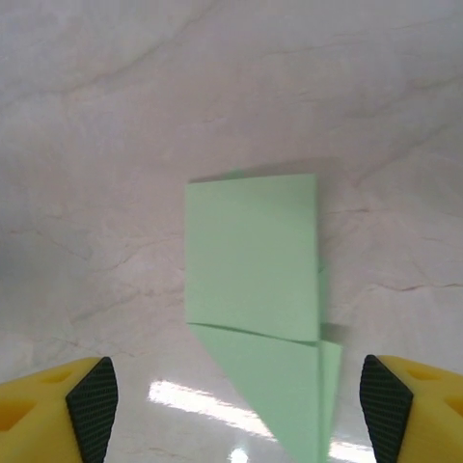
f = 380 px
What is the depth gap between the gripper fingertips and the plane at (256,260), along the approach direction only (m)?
0.153 meters or so.
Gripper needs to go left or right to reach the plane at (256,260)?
That's right.
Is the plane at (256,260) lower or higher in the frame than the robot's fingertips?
The plane at (256,260) is higher in the frame.
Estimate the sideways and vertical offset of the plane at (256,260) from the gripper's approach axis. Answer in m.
The gripper should go 0.014 meters right and 0.057 meters down.
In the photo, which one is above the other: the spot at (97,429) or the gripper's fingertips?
In the photo, the gripper's fingertips are above the spot at (97,429).
